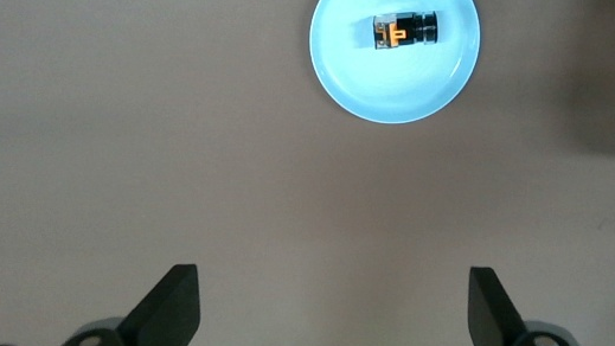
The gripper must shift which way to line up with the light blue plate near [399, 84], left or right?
right
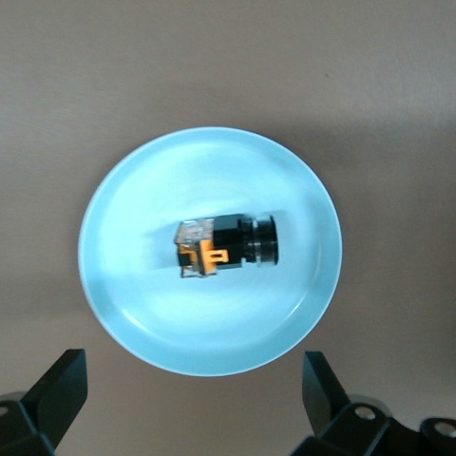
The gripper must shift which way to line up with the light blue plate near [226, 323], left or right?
right
